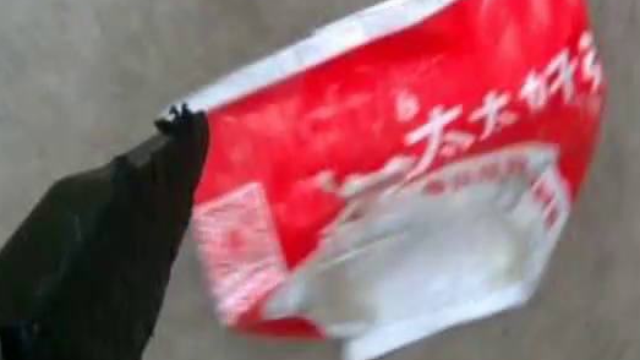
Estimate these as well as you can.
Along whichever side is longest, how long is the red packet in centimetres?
15 centimeters.

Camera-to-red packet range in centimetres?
21 centimeters.

